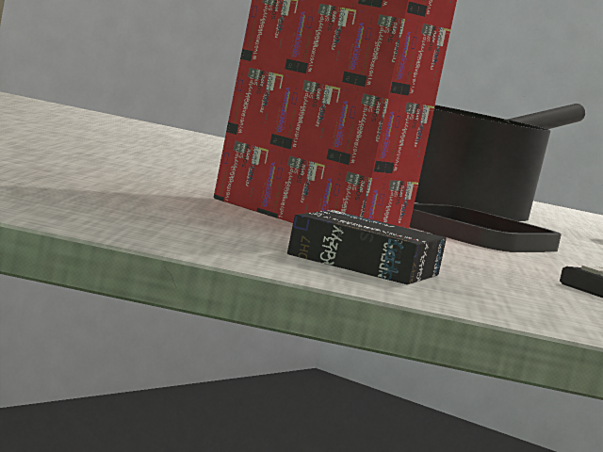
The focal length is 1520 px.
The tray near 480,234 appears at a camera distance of 125 cm.
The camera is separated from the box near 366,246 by 97 cm.
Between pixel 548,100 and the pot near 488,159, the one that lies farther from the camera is pixel 548,100.
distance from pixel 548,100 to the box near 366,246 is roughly 379 cm
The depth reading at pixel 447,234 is 127 cm.
